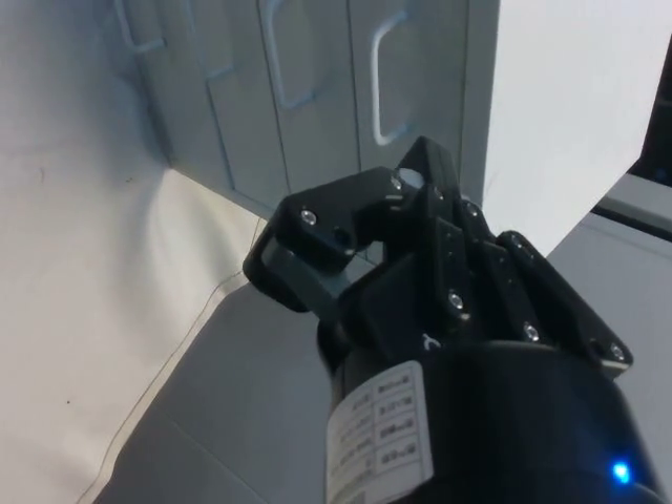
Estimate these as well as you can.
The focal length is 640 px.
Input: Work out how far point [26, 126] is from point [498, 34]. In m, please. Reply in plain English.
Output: The estimated distance from point [498, 34] to point [26, 126] is 0.371 m.
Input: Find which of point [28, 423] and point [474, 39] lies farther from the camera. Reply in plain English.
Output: When point [28, 423] and point [474, 39] are compared by camera distance, the farther is point [28, 423].
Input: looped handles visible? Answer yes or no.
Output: Yes.
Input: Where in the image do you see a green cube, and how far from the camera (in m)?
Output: This image doesn't seem to have a green cube in it.
